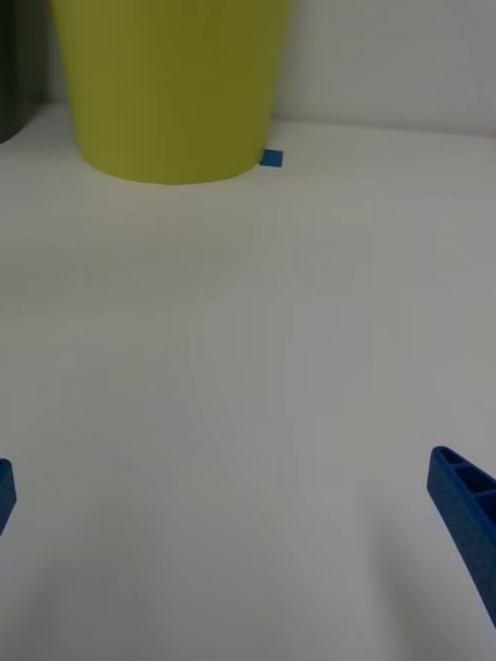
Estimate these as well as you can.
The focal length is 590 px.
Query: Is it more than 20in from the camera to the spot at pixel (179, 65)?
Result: No
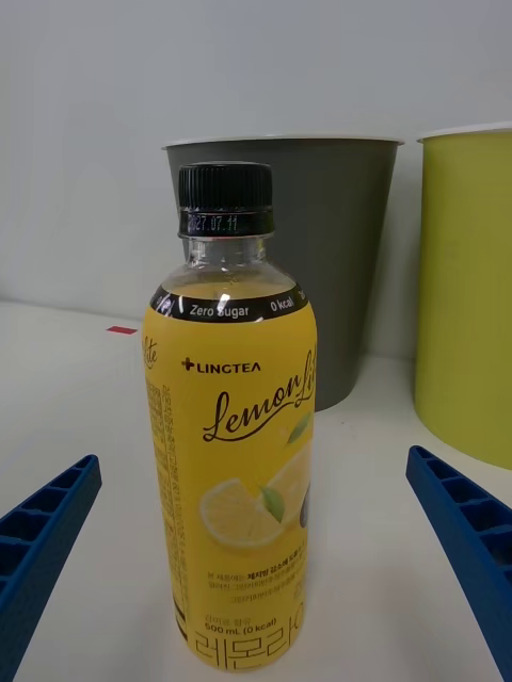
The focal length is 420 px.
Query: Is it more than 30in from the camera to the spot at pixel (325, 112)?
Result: No
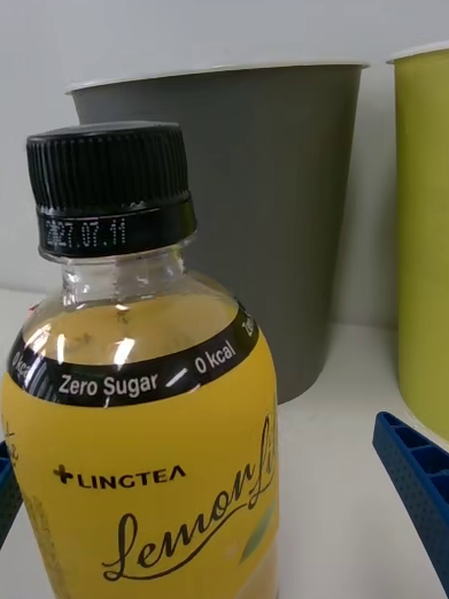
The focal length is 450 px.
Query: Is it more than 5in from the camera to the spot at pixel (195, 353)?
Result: No
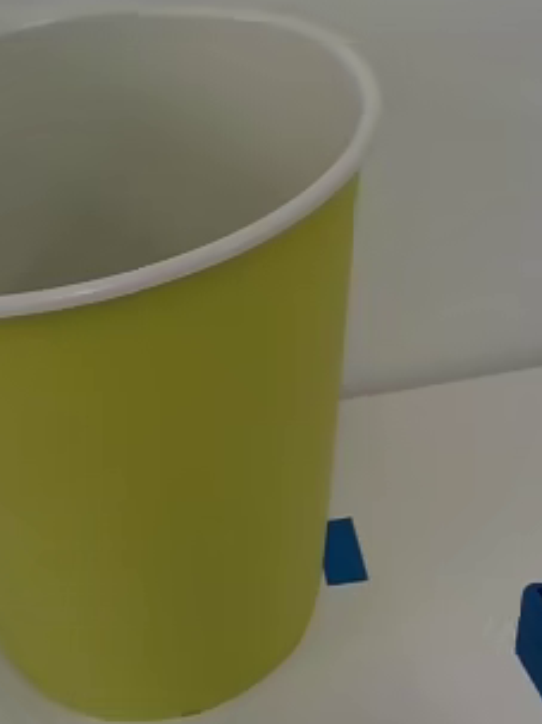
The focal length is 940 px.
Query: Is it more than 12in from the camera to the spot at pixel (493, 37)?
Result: Yes
